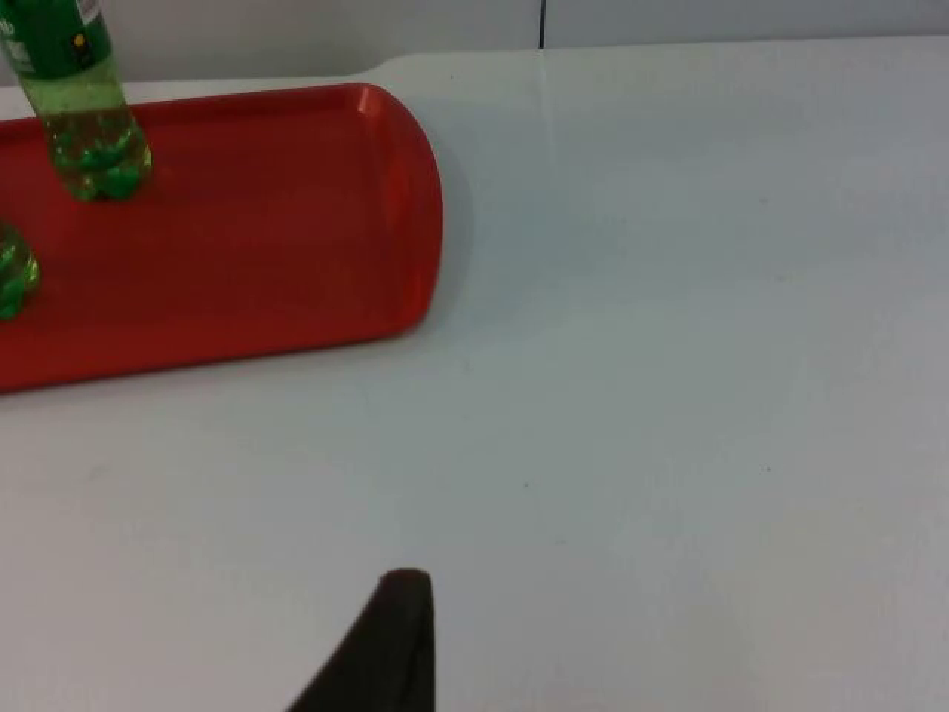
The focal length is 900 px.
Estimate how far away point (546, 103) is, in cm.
68.1
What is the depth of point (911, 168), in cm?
62.2
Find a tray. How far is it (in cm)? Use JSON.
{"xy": [282, 233], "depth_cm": 58.5}
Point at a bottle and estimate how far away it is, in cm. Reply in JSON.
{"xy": [57, 48], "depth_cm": 52.1}
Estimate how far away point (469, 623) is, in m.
0.413
